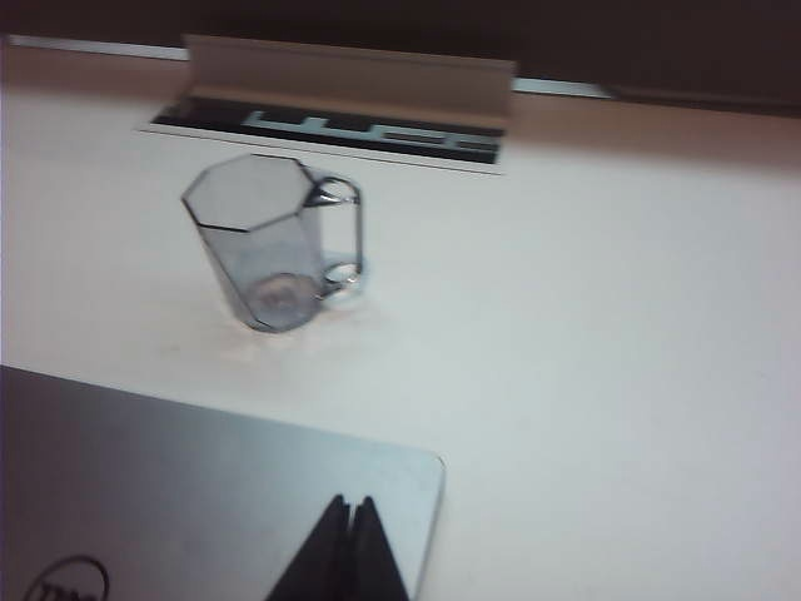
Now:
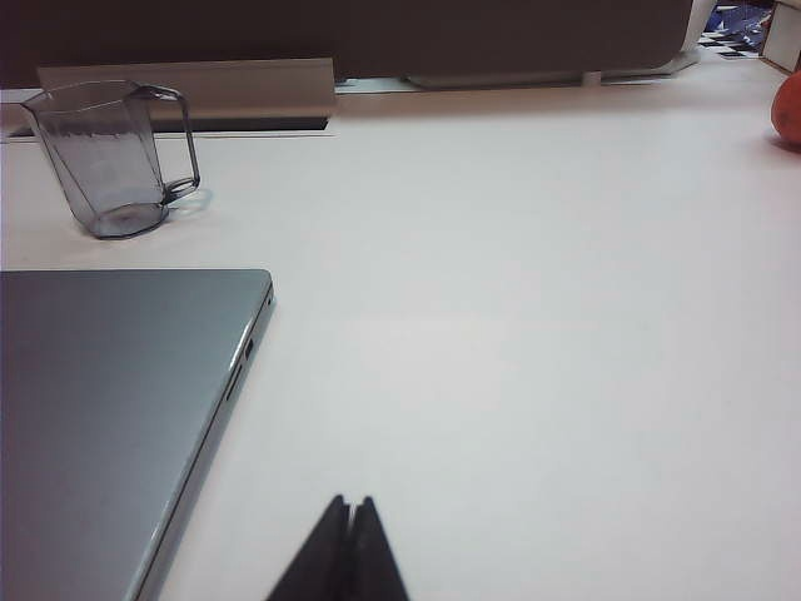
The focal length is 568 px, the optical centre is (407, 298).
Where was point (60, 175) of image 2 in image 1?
[219, 274]
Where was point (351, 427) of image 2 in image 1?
out of view
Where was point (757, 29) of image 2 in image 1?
out of view
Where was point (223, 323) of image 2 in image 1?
[396, 558]
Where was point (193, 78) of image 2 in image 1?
[351, 67]
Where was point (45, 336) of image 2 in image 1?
[206, 532]
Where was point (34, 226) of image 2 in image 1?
[185, 289]
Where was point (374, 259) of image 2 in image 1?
[562, 435]
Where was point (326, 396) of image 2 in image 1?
out of view
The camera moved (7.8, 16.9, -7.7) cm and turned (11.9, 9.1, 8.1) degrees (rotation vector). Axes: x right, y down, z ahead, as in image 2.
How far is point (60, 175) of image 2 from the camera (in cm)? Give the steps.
In image 1: (219, 274)
Lens distortion: small
Corrected for the turn = (219, 274) rotated by (-11.9, -9.1, -8.1) degrees = (115, 431)
Parallax in y = 431 − 175 = 256 px
Pixels from centre = 431 − 298 = 133 px
Depth = (focal length × move down − pixels from centre × move ahead) ÷ parallax = (568 × 16.9 − 133 × (-7.7)) ÷ 256 = (9599.2 − (-1024.1)) ÷ 256 = 10623.3 ÷ 256 = 41.5 cm
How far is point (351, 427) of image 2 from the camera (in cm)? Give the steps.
In image 1: out of view, so can't triangulate
Depth by eye ≈ 28.0 cm
